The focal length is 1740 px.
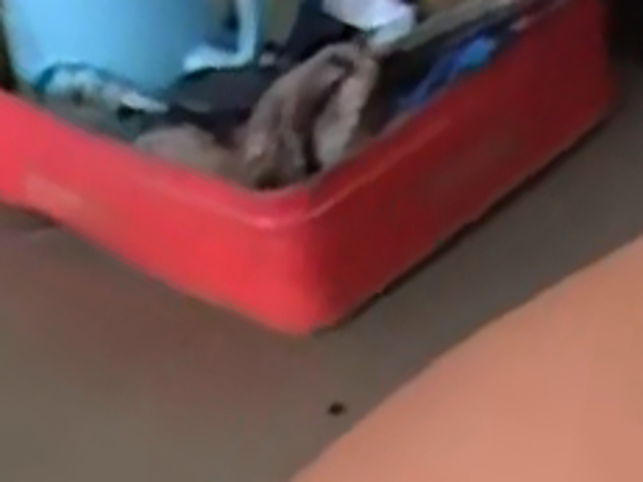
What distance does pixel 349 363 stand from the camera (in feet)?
1.962

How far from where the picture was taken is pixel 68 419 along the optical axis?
1.848 ft

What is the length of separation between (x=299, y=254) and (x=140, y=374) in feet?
0.218

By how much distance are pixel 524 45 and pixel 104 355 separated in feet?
0.630

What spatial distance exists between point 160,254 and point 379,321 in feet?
0.279

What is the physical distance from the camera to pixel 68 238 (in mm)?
665

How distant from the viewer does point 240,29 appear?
67.2cm

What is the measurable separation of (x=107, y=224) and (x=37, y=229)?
58 mm

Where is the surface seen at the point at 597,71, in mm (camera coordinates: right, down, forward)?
(107, -66, 674)

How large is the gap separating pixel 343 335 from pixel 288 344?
0.085 feet

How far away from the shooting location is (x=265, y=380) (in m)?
0.581

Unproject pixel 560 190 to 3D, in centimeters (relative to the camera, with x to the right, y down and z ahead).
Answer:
(9.8, -2.1, 71.0)

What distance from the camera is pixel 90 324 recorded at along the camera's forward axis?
1.972 ft

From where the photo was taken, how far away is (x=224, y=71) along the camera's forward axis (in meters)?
0.686

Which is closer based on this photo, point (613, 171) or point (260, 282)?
point (260, 282)

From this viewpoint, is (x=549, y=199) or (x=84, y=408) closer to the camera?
(x=84, y=408)

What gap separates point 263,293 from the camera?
60.1 cm

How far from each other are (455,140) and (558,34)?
63 millimetres

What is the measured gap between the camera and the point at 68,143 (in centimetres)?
62.9

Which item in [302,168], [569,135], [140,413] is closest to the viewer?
[140,413]

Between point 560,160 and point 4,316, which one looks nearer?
point 4,316

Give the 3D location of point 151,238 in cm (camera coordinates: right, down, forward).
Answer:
(-6.0, -0.1, 61.2)

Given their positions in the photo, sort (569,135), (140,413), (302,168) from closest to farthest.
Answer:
1. (140,413)
2. (302,168)
3. (569,135)
